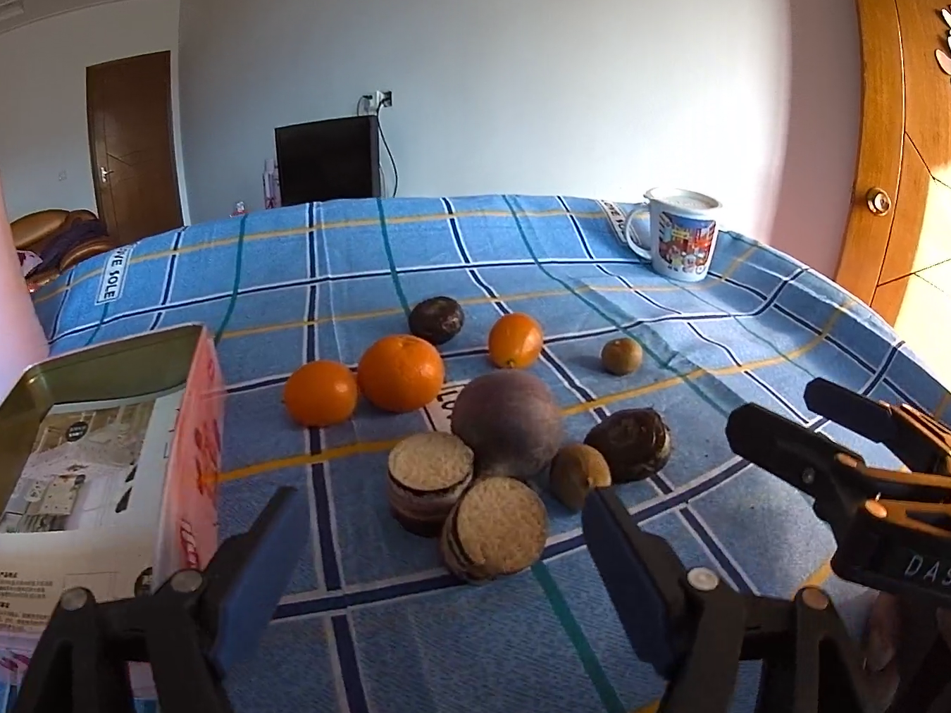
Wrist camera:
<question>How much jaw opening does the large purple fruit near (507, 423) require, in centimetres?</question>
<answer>4.2 centimetres</answer>
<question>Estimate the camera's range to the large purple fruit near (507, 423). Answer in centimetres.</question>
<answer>16.7 centimetres</answer>
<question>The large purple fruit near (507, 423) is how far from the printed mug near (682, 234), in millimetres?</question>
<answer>386 millimetres</answer>
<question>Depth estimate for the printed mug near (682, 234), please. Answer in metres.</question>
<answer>0.410 metres</answer>
